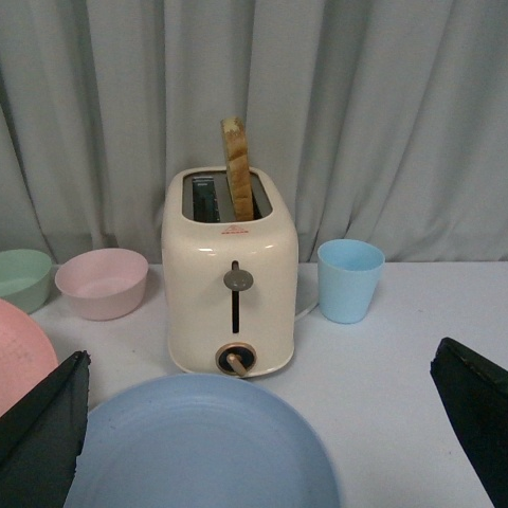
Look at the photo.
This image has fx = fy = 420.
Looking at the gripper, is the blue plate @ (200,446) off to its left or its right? left
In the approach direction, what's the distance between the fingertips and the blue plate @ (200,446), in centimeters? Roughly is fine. around 16 centimeters
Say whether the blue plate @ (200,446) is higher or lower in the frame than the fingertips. lower
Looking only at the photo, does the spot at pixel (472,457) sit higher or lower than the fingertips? lower
